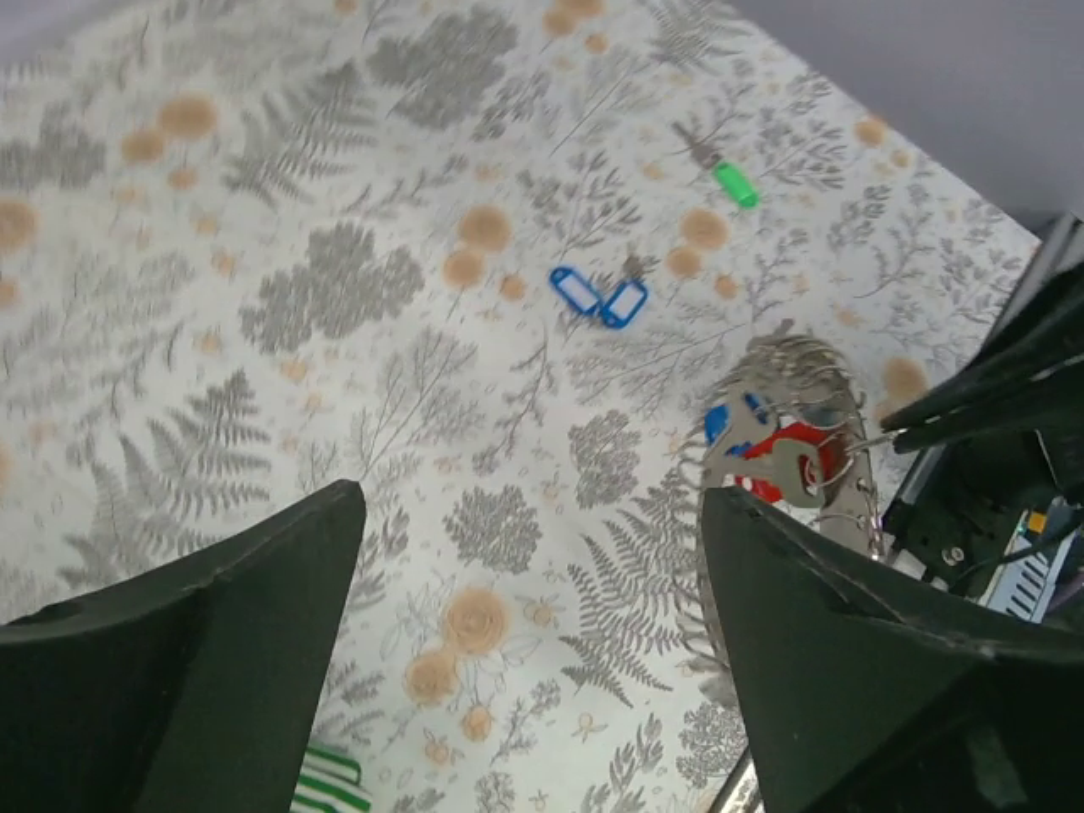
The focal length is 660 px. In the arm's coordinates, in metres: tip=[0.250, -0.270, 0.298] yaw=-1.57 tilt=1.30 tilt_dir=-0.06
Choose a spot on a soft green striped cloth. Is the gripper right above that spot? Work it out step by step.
Soft green striped cloth: at (329, 783)
Spot straight below the gripper: (446, 627)
Offset right in the picture ≈ -0.059 m
Offset up in the picture ≈ -0.083 m
Picture right, in the arm's axes = (cos(yaw), sin(yaw)) = (cos(-1.57), sin(-1.57)) = (0.001, -1.000)
Picture up, in the arm's axes = (-sin(yaw), cos(yaw)) = (1.000, 0.001)
Move = offset right · picture right + offset up · picture up = -0.059 · (0.001, -1.000) + (-0.083) · (1.000, 0.001) = (-0.083, 0.059) m
Goal = tip + move = (0.250, -0.270) + (-0.083, 0.059) = (0.167, -0.211) m
Length of the move = √((-0.083)² + 0.059²) = 0.102 m
Lined up (within 0.02 m)? 0.102 ≥ 0.02, so no
